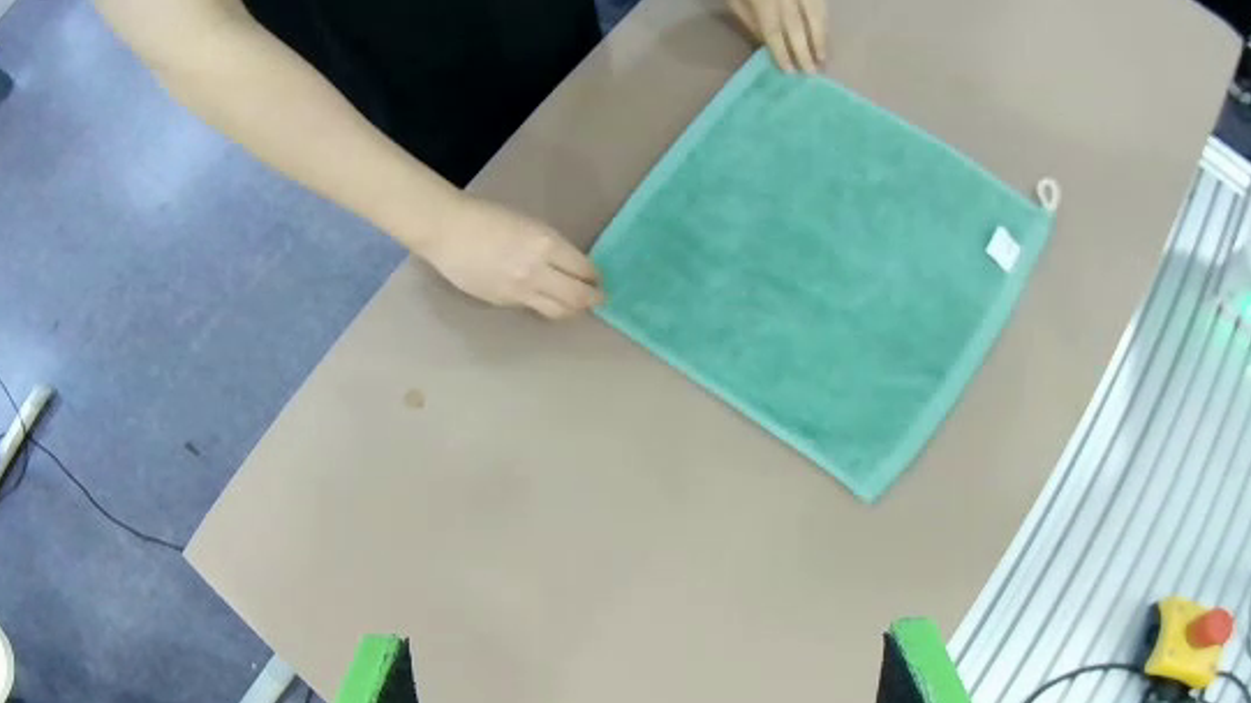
the mint green towel width (real) - 34.5 cm.
the mint green towel depth - 73.7 cm.
